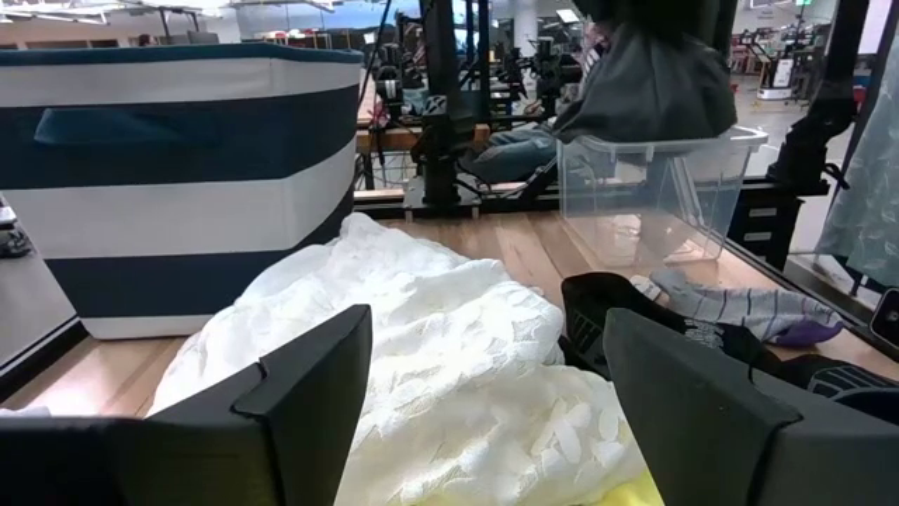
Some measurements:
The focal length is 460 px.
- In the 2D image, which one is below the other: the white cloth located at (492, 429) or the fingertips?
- the white cloth located at (492, 429)
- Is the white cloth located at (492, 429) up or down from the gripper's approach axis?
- down
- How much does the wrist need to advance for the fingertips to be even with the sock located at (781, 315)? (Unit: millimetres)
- 267 mm
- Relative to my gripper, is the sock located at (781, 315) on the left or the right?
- right
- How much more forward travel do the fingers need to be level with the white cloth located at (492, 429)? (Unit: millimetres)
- 84 mm
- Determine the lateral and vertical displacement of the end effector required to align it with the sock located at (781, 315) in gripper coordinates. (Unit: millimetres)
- 285 mm right / 132 mm down
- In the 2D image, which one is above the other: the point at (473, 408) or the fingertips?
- the fingertips
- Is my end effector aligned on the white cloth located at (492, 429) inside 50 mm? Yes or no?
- no
